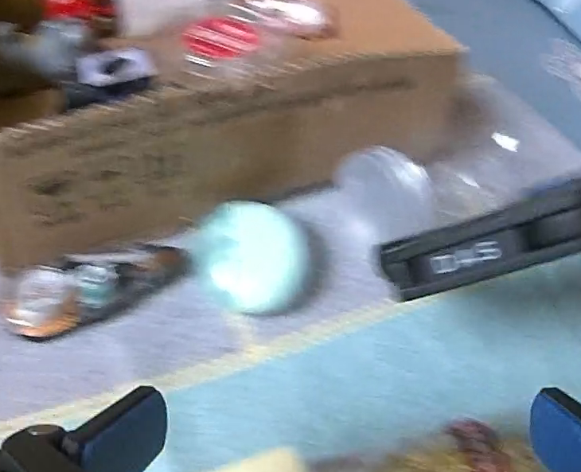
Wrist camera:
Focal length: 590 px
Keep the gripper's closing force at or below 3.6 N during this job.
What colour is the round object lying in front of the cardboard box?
It is a pale mint green.
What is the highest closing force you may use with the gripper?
The highest closing force I may use is 3.6 N.
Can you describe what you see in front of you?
A brown cardboard box holding assorted small items sits on a cloth-like surface with pale grey and light blue areas. In front of it are a round object, a clear plastic-looking piece and a dark holder with small items in it, while a black bar-shaped object with white lettering reaches in from the right. Dark gripper fingertips show at the lower corners, and the picture is blurry.
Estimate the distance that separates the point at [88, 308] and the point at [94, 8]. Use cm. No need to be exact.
24 centimeters
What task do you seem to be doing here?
Possibly picking up or sorting small items.
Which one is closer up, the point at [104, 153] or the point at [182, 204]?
the point at [104, 153]
